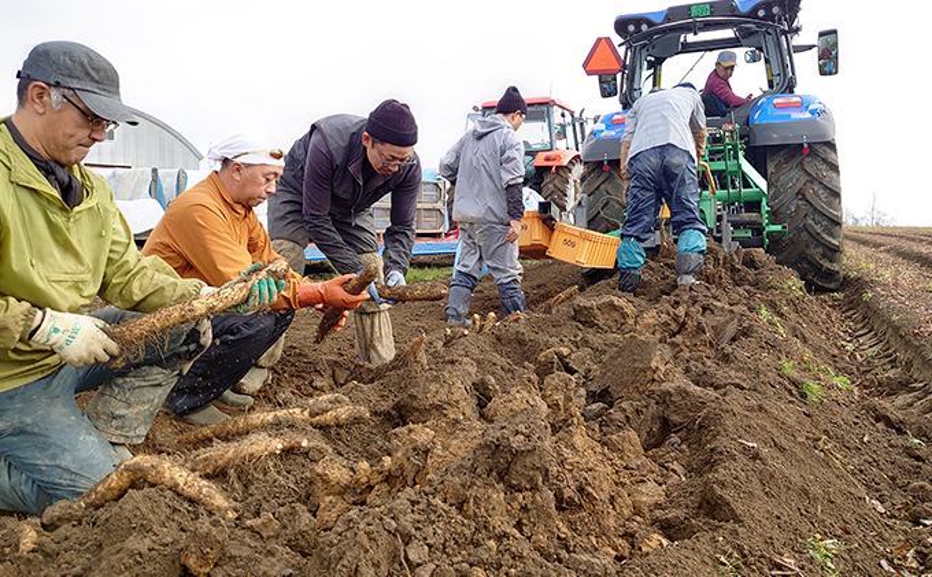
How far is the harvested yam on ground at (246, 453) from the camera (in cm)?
217.0
